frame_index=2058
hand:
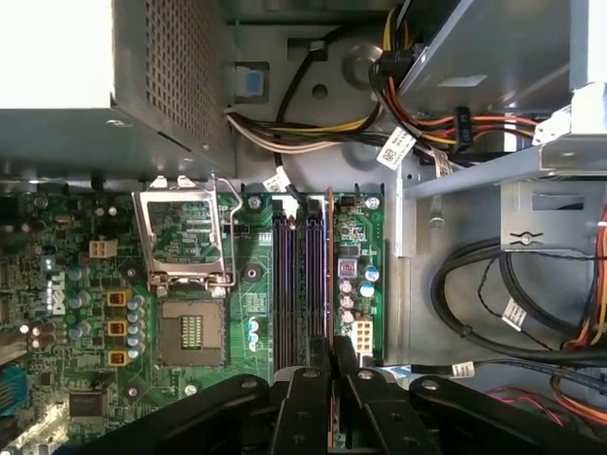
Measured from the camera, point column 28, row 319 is 23.3cm away.
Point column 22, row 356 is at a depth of 23.4cm.
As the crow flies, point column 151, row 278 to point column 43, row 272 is 7.1cm.
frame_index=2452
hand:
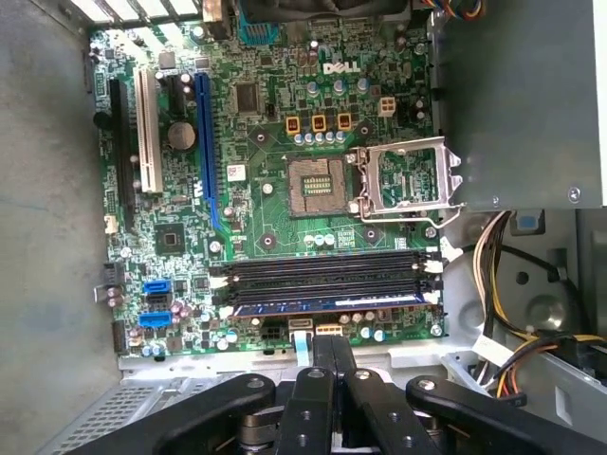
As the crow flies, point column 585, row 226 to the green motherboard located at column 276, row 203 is 23.0cm.
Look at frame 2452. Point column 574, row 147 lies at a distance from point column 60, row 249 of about 27.6cm.
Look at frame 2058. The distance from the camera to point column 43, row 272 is 23.2cm.
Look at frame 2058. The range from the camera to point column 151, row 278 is 22.7cm.
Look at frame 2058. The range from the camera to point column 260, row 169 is 23.8cm.
